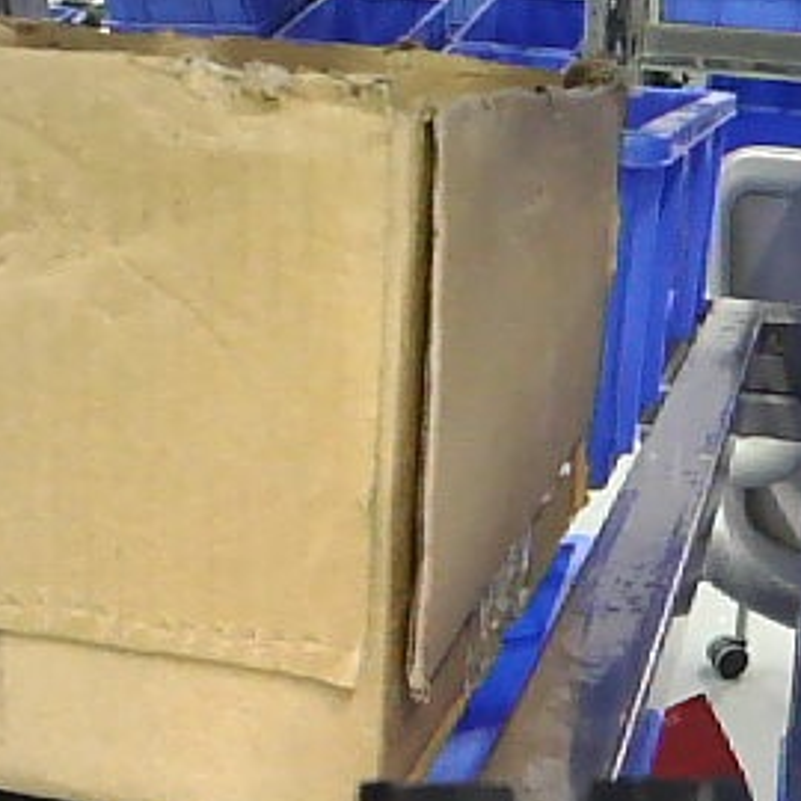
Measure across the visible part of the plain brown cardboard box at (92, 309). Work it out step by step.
True size ~ 19.6 cm
Endpoints: (56, 792), (112, 47)
Size in the image = sqrt((112 - 56)**2 + (792 - 47)**2) = 747 px
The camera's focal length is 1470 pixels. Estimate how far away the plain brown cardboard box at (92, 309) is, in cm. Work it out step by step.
Depth = focal length * true size / size in the image = 1470 * 19.6 / 747 = 38.6 cm
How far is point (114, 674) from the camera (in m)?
0.381
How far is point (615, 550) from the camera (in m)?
0.571
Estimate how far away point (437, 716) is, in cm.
42.2
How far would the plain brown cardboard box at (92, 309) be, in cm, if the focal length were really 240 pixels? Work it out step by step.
Depth = focal length * true size / size in the image = 240 * 19.6 / 747 = 6.3 cm
